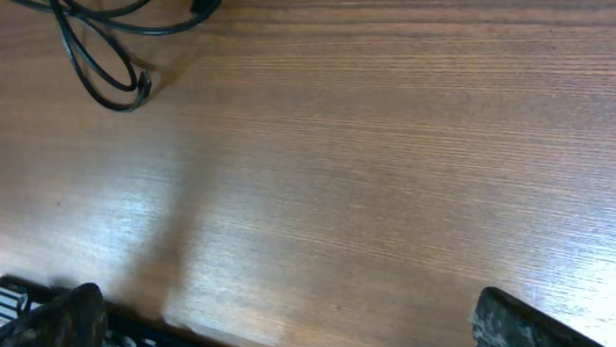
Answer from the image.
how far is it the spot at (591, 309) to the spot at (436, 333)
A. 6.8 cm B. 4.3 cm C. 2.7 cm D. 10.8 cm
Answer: D. 10.8 cm
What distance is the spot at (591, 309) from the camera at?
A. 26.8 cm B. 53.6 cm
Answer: A. 26.8 cm
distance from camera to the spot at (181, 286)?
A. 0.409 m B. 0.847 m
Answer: A. 0.409 m
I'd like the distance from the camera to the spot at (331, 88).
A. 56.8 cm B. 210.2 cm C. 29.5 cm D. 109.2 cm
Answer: C. 29.5 cm
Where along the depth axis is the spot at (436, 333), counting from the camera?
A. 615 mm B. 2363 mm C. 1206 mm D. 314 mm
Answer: D. 314 mm
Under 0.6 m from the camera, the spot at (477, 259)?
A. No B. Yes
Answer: B. Yes
